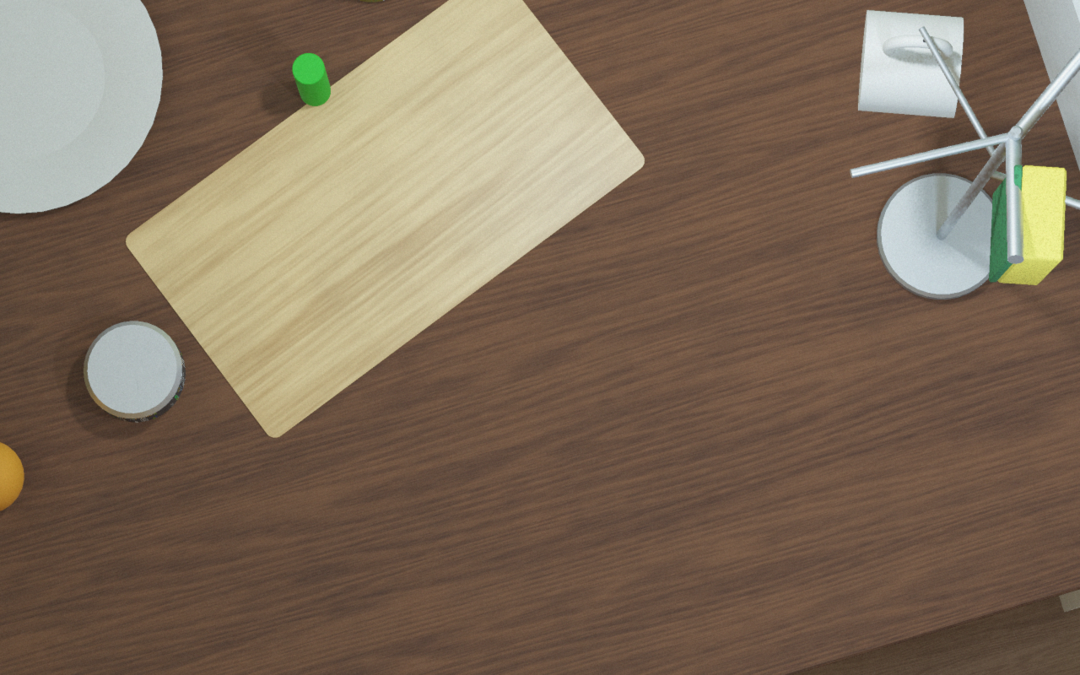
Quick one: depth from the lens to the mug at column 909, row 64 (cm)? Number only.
234

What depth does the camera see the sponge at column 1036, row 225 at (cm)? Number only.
219

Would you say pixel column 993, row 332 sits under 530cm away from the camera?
Yep.

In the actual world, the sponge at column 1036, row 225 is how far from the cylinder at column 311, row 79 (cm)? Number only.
69

